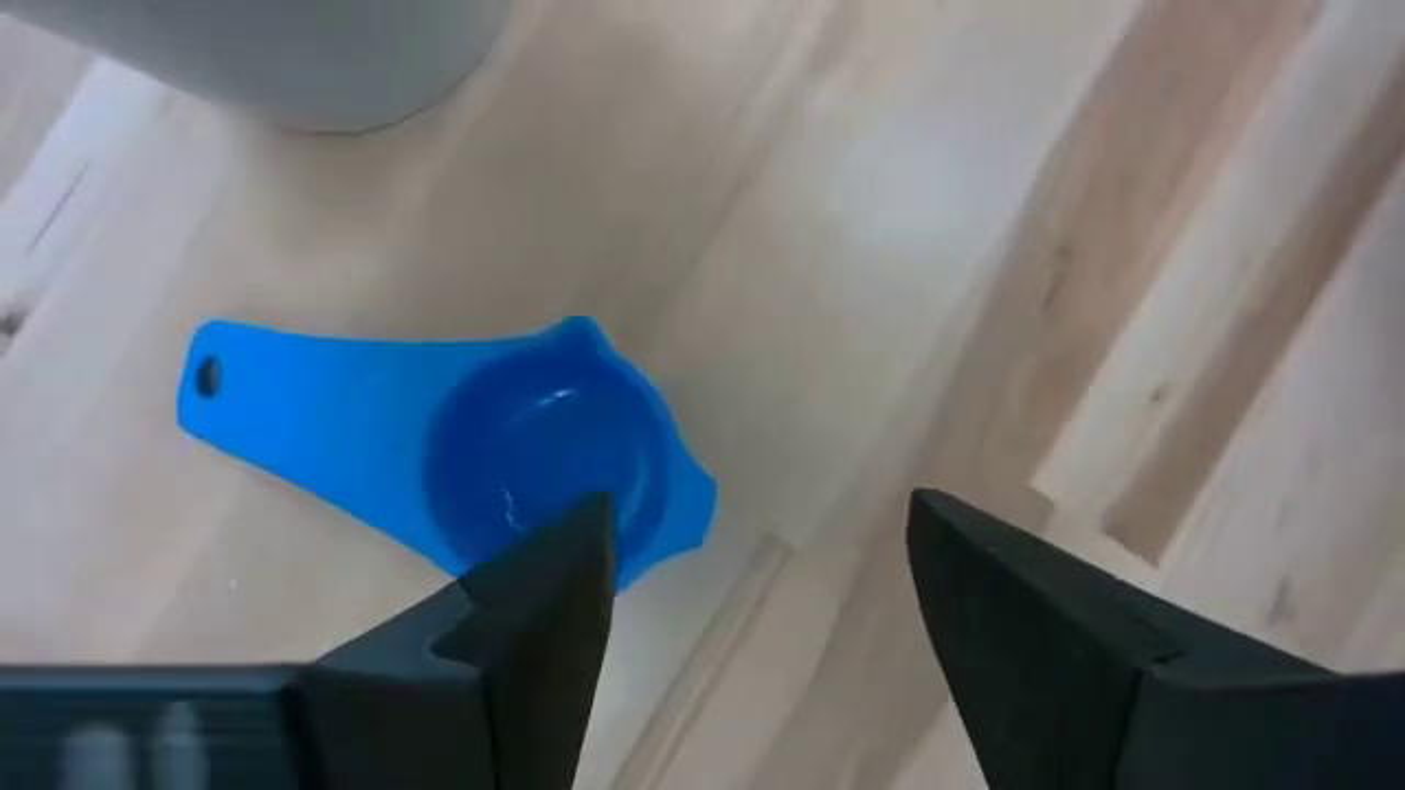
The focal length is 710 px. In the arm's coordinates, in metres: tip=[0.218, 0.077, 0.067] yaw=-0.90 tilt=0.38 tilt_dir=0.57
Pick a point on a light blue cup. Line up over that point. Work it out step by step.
Light blue cup: pixel (451, 437)
Going straight down, the gripper lands at: (733, 482)
Offset right in the image ~ -0.066 m
Offset up in the image ~ 0.013 m
Image right, in the arm's axes = (cos(yaw), sin(yaw)) = (cos(-0.90), sin(-0.90)) = (0.622, -0.783)
Image up, in the arm's axes = (-sin(yaw), cos(yaw)) = (0.783, 0.622)
Move = offset right * image right + offset up * image up = -0.066 * (0.622, -0.783) + 0.013 * (0.783, 0.622) = (-0.031, 0.060) m
New position = tip + move = (0.218, 0.077) + (-0.031, 0.060) = (0.187, 0.137) m
Distance to move = sqrt((-0.031)**2 + 0.060**2) = 0.068 m
Lined up already (within 0.02 m)? 0.068 >= 0.02, so no
